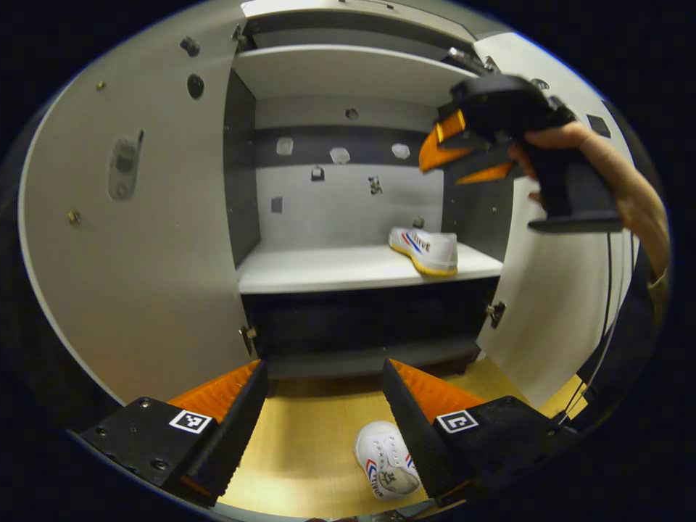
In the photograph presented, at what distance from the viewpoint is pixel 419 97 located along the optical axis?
1.414 feet

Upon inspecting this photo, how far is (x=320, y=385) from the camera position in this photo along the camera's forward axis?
39.1 cm

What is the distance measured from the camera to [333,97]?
1.415ft

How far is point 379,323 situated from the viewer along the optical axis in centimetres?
45.1

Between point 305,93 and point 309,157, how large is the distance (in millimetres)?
198

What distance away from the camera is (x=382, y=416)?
1.062 ft

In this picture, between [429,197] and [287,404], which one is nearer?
[287,404]

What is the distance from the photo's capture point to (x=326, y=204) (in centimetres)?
54.3

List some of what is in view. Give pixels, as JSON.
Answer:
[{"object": "wooden floor", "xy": [296, 449]}]

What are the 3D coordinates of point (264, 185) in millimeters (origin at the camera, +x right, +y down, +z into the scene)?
(-192, -202, 493)

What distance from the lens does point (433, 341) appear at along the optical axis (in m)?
0.405

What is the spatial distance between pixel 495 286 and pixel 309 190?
1.523ft

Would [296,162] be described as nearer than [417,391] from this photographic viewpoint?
No

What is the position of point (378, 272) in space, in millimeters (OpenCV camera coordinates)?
(43, 19, 320)

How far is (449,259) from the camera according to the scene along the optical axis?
0.281 metres

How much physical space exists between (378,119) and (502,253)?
0.446 metres

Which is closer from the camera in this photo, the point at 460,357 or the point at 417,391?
the point at 417,391

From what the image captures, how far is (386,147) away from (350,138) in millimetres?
92
